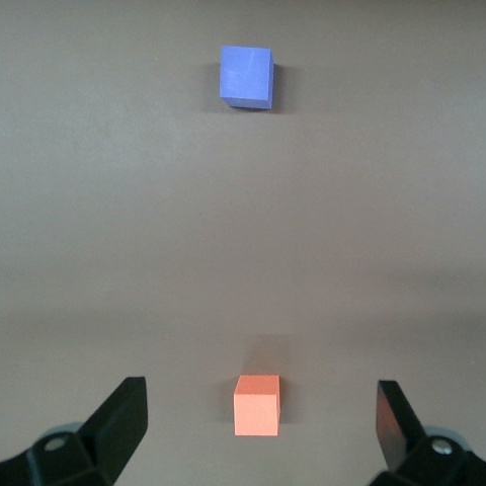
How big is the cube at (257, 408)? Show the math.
Physical size ≈ 8.2 cm
Opposite edges: (257, 376), (257, 435)
Apparent size = 435 - 376 = 59 px
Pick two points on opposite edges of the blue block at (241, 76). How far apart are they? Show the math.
Physical size ≈ 6.3 cm
Opposite edges: (221, 76), (272, 78)
Apparent size = sqrt((272 - 221)^2 + (78 - 76)^2) = 51 px
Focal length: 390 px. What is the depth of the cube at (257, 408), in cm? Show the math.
Depth = focal length * physical size / apparent size = 390 * 8.2 / 59 = 54.2 cm
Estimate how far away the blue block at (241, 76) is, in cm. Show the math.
Depth = focal length * physical size / apparent size = 390 * 6.3 / 51 = 48.2 cm
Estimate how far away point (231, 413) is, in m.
0.611
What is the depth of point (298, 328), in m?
0.585
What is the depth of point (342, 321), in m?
0.581
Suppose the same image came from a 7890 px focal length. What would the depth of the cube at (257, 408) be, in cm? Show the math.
Depth = focal length * physical size / apparent size = 7890 * 8.2 / 59 = 1096.6 cm
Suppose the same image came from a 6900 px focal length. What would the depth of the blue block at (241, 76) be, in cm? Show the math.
Depth = focal length * physical size / apparent size = 6900 * 6.3 / 51 = 852.4 cm
